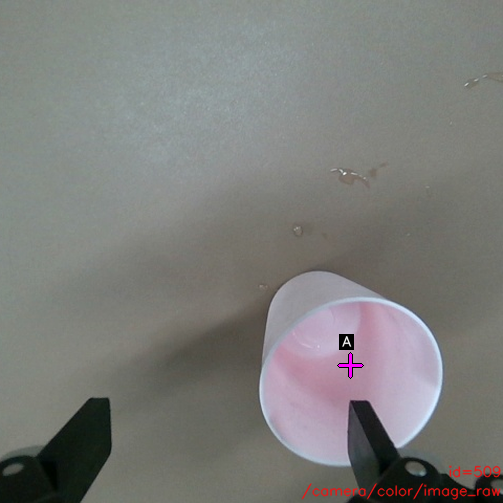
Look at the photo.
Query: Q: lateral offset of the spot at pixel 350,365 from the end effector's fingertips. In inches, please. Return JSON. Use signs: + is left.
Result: {"left_in": -2.5}
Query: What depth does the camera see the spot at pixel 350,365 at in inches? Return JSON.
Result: {"answer_in": 9.1}
